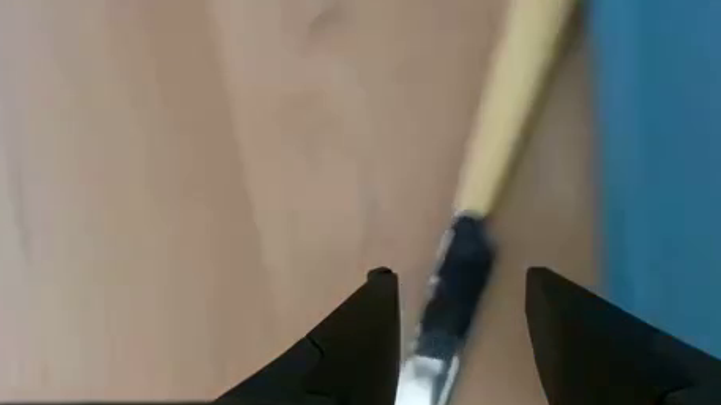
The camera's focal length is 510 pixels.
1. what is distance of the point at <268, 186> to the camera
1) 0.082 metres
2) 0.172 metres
2)
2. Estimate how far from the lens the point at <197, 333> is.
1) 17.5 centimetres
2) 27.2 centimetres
1)
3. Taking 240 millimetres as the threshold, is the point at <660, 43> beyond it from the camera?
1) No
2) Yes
1)
